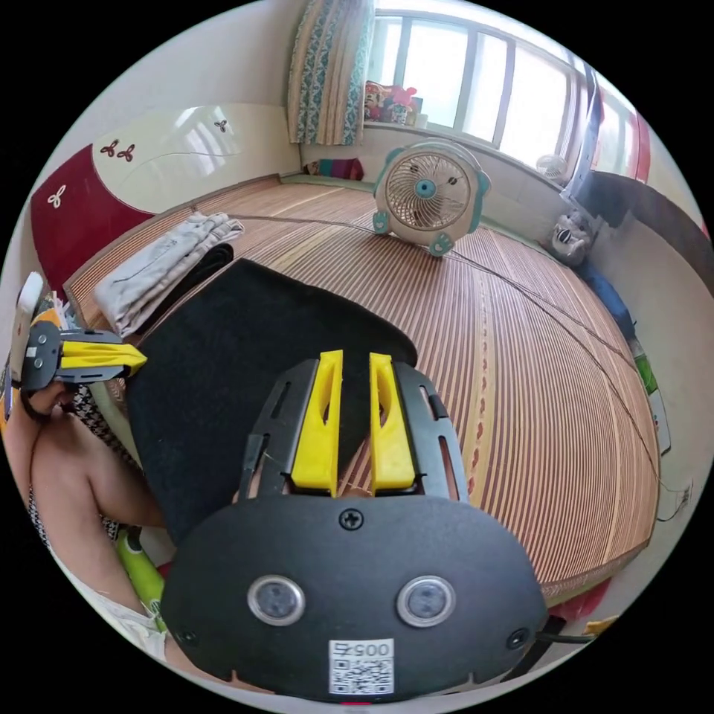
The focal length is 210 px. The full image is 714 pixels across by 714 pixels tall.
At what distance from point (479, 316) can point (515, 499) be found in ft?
1.074

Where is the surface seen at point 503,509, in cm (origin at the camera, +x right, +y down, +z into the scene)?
(17.4, 17.9, 17.8)

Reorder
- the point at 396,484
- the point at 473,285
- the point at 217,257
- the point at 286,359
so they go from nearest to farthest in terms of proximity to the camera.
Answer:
the point at 396,484 < the point at 286,359 < the point at 217,257 < the point at 473,285

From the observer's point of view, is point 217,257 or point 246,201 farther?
point 246,201

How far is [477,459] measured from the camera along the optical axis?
0.218 metres

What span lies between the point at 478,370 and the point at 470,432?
0.344ft

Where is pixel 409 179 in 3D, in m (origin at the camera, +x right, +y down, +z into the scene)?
(0.128, -0.477, 0.417)

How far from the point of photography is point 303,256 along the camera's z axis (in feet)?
1.415

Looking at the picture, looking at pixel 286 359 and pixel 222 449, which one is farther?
pixel 286 359

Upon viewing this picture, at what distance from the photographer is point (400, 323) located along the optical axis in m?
0.338

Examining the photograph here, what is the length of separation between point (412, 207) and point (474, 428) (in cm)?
54.4

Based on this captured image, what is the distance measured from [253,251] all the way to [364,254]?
0.282 metres

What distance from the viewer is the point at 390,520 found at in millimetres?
44

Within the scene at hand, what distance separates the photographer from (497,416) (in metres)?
0.251

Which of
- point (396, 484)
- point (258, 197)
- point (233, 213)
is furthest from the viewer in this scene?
point (258, 197)

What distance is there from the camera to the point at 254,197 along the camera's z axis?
85.6cm

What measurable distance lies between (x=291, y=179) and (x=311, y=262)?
4.424 ft

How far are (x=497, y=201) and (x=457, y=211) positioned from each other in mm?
1120

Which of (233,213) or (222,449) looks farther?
(233,213)

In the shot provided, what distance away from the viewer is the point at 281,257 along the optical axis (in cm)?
42.4

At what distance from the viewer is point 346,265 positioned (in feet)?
1.383

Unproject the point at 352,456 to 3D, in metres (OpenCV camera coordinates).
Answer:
(-0.008, 0.098, 0.202)

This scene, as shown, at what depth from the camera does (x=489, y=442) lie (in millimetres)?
230
